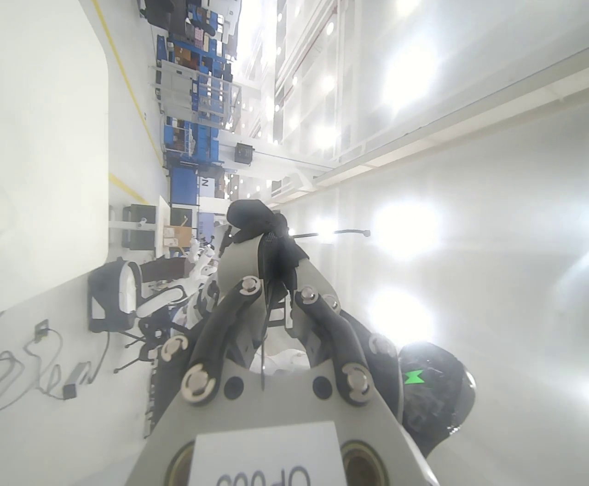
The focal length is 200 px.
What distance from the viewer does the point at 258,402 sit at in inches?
2.53

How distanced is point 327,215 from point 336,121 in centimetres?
184.4

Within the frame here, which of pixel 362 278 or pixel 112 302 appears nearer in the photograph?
pixel 112 302

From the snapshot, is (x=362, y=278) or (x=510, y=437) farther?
(x=362, y=278)

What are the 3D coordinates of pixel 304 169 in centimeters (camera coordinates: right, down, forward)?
(44.4, -150.9, 430.0)

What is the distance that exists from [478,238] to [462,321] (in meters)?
0.81

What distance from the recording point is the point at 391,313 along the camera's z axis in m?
2.67

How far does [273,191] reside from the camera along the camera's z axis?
19.814 feet

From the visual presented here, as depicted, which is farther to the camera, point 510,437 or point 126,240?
point 126,240

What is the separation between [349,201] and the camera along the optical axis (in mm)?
3646

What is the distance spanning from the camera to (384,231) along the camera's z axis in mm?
2745

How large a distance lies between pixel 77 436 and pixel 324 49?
666.1cm

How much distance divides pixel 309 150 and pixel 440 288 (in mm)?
4027

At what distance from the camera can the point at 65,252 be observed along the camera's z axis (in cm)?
36.7

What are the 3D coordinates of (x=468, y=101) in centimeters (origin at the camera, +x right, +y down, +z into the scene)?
(164.1, -124.1, 182.1)

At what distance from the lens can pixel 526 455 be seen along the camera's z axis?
1.63 meters

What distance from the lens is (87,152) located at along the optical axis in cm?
42.4
